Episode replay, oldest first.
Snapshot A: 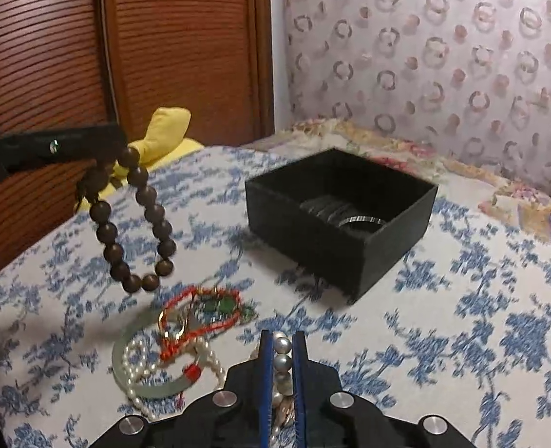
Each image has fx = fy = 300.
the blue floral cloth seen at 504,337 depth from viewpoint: 17 cm
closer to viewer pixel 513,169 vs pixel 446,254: Pixel 446,254
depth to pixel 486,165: 167 cm
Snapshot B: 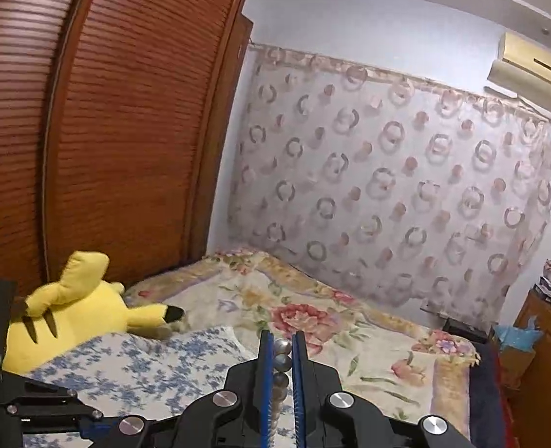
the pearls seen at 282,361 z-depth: 10 cm
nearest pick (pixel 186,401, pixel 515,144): Pixel 186,401
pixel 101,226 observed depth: 92 cm
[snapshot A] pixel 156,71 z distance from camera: 88 cm
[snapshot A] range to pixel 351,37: 178 cm
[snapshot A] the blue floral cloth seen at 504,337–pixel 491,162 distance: 203 cm
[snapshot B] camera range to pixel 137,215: 107 cm
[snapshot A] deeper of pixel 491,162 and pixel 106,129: Pixel 491,162
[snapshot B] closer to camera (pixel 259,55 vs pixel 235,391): Pixel 235,391
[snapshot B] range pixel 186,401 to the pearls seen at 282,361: 35 cm
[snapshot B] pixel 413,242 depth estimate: 186 cm
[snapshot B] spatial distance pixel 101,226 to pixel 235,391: 102 cm
